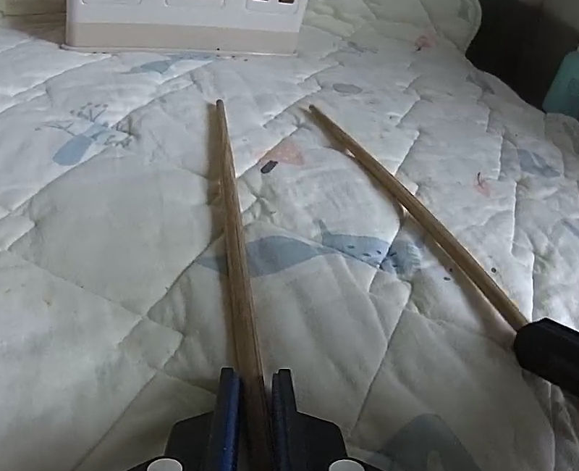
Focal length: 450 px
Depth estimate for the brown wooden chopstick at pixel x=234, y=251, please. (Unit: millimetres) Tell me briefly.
Approximately 162 mm.

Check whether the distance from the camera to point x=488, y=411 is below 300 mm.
yes

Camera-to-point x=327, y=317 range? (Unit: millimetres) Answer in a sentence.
That's 152 mm.

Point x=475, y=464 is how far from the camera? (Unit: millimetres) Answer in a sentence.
I'd say 118 mm.

